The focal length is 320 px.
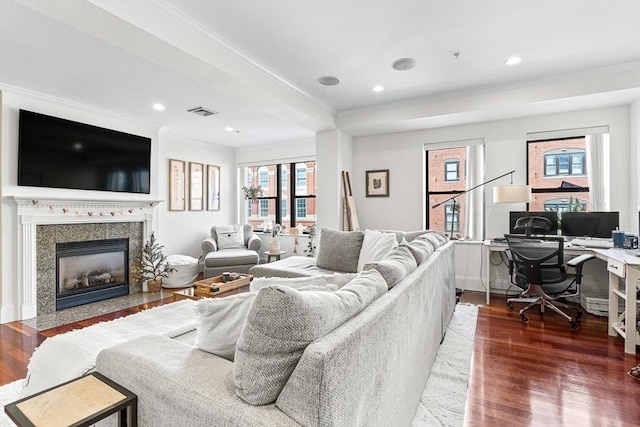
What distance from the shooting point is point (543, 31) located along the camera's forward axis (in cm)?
261

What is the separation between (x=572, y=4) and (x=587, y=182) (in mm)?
2507

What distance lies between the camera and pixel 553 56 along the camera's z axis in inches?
120

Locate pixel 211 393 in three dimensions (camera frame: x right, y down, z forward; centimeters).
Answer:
(-31, 51, 92)

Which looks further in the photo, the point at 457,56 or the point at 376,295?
the point at 457,56

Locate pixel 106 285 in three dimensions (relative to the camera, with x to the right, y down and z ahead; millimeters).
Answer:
(-2858, 964, 4340)

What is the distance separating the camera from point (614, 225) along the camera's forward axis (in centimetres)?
351

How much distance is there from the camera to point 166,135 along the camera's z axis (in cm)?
553

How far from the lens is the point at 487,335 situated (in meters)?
2.94

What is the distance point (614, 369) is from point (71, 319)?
4907 millimetres

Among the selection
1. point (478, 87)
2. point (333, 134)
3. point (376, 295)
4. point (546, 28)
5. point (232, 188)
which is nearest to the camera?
point (376, 295)

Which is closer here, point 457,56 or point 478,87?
point 457,56

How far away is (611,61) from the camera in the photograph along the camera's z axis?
10.3 feet

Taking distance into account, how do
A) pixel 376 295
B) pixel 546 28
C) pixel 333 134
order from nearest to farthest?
1. pixel 376 295
2. pixel 546 28
3. pixel 333 134

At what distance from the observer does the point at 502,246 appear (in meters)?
3.83

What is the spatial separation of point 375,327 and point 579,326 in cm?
323

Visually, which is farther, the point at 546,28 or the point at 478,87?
the point at 478,87

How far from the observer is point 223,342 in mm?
1181

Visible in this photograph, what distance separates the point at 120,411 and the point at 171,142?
5.34 metres

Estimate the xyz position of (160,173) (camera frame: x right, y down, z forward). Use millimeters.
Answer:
(-2690, -675, 5469)

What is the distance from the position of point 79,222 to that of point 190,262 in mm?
1519

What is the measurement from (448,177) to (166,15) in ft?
13.2

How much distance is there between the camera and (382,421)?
45.5 inches
